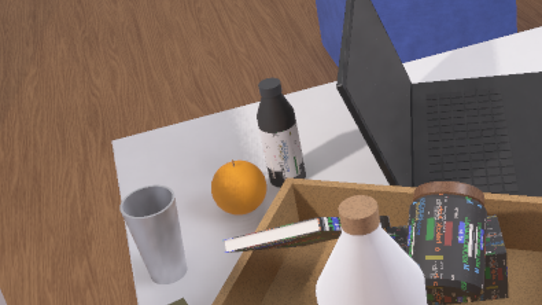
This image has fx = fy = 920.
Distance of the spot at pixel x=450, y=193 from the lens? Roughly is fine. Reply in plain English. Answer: I'd say 98 centimeters.
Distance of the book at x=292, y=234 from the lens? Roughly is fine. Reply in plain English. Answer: I'd say 93 centimeters.
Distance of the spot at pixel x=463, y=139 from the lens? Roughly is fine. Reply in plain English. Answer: I'd say 128 centimeters.
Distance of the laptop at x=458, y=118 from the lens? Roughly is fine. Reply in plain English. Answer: I'd say 133 centimeters.
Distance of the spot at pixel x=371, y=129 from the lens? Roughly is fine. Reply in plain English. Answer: I'd say 111 centimeters.
